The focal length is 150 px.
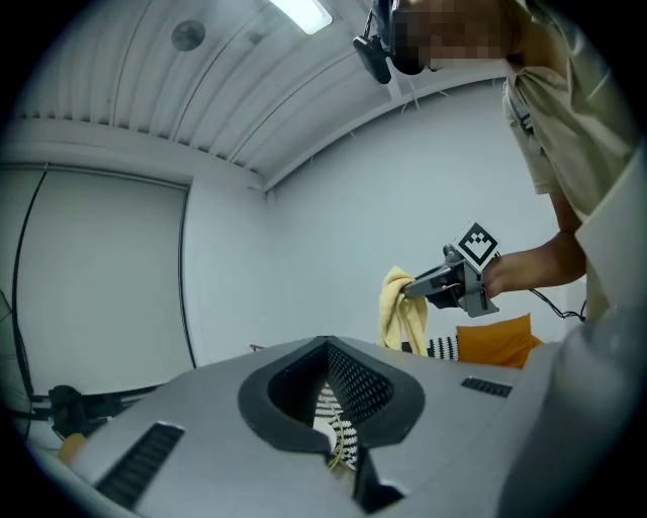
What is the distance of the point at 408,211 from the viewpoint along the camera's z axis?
117.5 centimetres

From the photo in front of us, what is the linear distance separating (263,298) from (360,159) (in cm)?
188.8

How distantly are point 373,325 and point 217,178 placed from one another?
93.84 inches

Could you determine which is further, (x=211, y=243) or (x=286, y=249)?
(x=286, y=249)

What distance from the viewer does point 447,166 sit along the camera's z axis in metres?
0.987

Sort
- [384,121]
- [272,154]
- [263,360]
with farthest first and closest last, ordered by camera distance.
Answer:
[272,154], [384,121], [263,360]

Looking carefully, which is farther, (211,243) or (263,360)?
(211,243)

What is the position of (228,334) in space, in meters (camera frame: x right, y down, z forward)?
(-0.909, 0.721, 1.240)

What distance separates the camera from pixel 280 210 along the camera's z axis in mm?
2012

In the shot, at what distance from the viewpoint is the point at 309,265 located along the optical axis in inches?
66.70

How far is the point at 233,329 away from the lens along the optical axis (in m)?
1.290

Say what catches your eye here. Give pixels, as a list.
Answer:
- hanging cloth (398,310)

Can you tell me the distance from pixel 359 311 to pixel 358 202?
104.5cm

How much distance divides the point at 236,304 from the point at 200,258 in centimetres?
56.9

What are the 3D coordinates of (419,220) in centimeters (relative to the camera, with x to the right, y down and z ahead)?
(79.3, -32.8, 112.9)

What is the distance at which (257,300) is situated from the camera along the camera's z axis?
159.4 centimetres

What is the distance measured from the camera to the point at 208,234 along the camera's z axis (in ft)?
4.414

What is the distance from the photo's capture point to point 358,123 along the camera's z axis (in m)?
1.301
